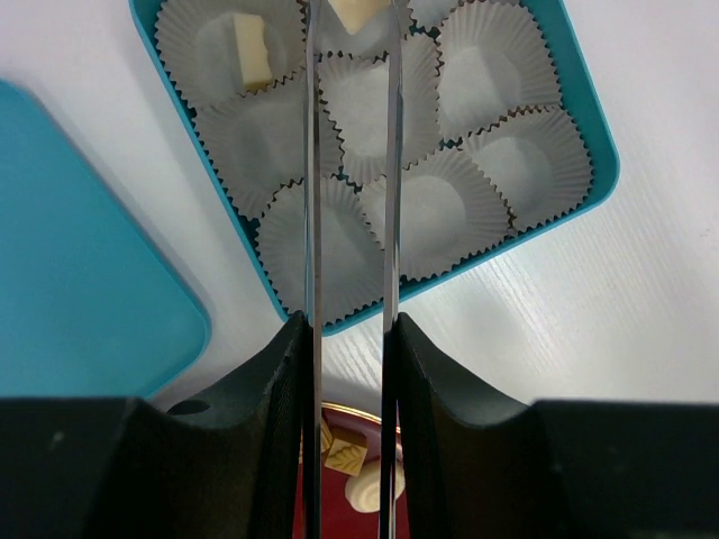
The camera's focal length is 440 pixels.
Prompt: i need the depth for the teal lid near (79, 292)
(Unit: centimeters) Digits only.
Response: 24.8

Prompt: What distance is pixel (280, 395) from the camera at in centimeters? Digits only.
Response: 8.2

Prompt: Pixel (466, 27) and the teal lid near (79, 292): distance in centimeters? Digits only.
Response: 26.2

